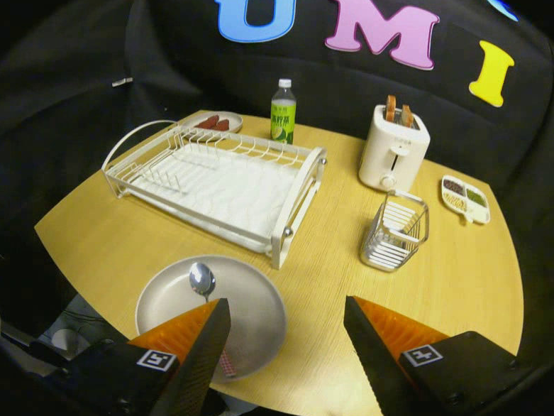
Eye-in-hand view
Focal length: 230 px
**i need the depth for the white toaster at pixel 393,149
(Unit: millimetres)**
Maybe 387 millimetres.

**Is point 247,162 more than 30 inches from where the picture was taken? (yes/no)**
no

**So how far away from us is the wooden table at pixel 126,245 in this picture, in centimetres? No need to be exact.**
Estimated at 37 centimetres.

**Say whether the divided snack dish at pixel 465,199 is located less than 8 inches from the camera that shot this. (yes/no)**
no

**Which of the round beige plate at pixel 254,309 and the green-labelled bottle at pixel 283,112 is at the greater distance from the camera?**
The green-labelled bottle, it's more distant.

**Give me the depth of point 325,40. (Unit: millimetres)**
Depth: 532 millimetres.

